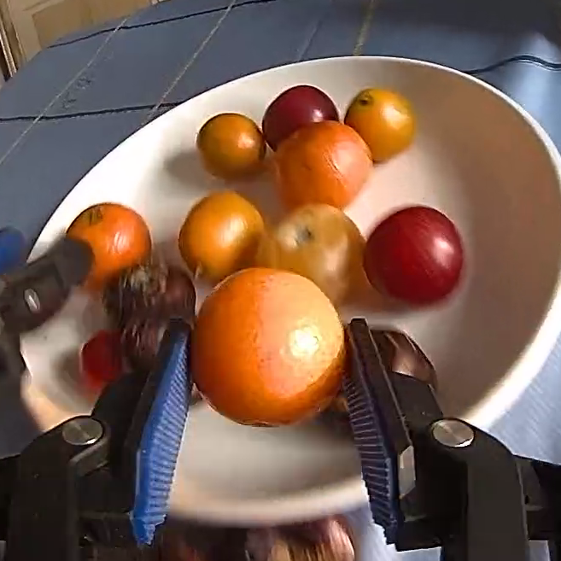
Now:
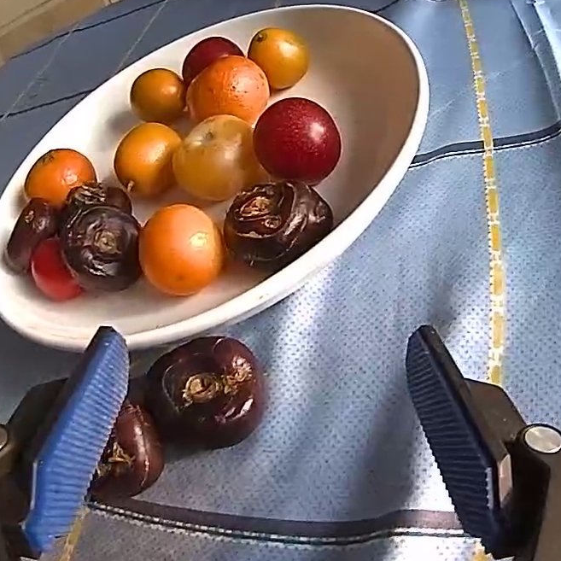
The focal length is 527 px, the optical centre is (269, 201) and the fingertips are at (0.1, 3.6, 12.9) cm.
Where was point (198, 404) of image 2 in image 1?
out of view
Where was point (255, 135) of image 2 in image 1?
[367, 245]
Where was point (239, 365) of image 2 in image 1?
[336, 534]
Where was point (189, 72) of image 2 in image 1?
[275, 129]
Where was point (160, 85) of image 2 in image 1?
[236, 137]
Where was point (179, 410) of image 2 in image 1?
out of view
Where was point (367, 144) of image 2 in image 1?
[490, 259]
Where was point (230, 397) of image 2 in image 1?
out of view
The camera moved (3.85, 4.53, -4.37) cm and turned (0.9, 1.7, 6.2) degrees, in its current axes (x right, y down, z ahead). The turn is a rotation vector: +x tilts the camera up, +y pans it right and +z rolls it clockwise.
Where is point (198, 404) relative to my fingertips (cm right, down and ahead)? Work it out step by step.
In image 1: out of view, so can't triangulate
Estimated depth ≈ 17.1 cm
Right of the camera ≈ -2.4 cm
Down from the camera ≈ 7.0 cm
Offset = (right, down, depth) - fingertips = (-2.4, 7.0, 17.1) - (0.1, 3.6, 12.9) = (-2.5, 3.4, 4.2) cm
Would closing now pinch that exact spot? no
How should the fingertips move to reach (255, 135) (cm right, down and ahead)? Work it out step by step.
In image 1: (367, 245)
Lens distortion: small
Corrected for the turn = (367, 245) rotated by (-0.9, -1.7, -6.2) degrees = (356, 243)
Parallax in y = 243 - 135 = 108 px
Pixels from centre = 243 - 201 = 42 px
Depth = (focal length · move down - pixels from centre · move ahead) / parallax = (527 · 4.53 - 42 · (-4.37)) / 108 = (2387.31 - (-183.54)) / 108 = 2570.85 / 108 = 23.8 cm
Right of the camera = (x - centre x) · depth / focal length = (255 - 269) · 23.8 / 527 = -0.6 cm
Down from the camera = (y - centre y) · depth / focal length = (135 - 201) · 23.8 / 527 = -3.0 cm
Offset = (right, down, depth) - fingertips = (-0.6, -3.0, 23.8) - (0.1, 3.6, 12.9) = (-0.7, -6.6, 10.9) cm
Would closing now pinch that exact spot? no
